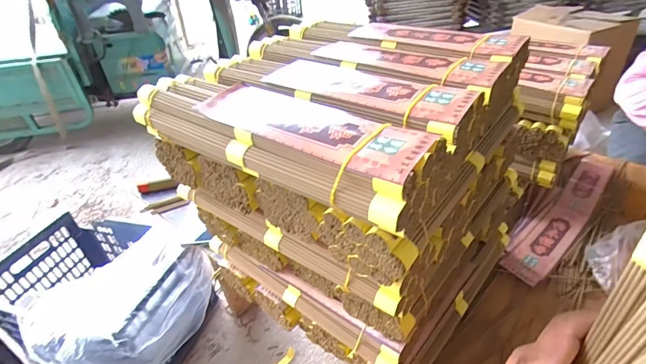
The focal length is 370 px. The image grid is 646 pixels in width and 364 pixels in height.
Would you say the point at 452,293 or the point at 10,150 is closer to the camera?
the point at 452,293

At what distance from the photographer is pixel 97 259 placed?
3.874ft

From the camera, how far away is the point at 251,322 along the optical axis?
41.11 inches

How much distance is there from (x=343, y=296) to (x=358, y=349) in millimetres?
64

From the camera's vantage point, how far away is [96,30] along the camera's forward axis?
1802mm

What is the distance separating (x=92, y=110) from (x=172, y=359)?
1.512 meters

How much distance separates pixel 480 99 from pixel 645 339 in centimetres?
19.2

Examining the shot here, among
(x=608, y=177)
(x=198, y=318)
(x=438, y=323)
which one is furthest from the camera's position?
(x=198, y=318)

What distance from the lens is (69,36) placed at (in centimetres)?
170.3

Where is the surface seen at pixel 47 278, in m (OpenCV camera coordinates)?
(-0.785, 0.275, 1.048)

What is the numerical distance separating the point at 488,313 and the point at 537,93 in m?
0.342

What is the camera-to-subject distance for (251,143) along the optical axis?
30.9 cm

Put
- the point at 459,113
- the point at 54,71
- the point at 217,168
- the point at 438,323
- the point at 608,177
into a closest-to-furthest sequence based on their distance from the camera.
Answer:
the point at 459,113
the point at 217,168
the point at 438,323
the point at 608,177
the point at 54,71

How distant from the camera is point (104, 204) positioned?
4.993 ft

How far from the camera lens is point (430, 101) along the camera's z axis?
0.997 ft

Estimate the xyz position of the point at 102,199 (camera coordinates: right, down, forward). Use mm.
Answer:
(-945, 74, 1576)

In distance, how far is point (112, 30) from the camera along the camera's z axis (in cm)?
182.4

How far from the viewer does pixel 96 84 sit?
189.4cm

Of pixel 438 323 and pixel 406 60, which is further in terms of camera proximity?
pixel 438 323

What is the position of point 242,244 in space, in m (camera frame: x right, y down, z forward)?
(-0.108, 0.084, 0.492)

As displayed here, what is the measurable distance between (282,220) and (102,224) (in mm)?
959
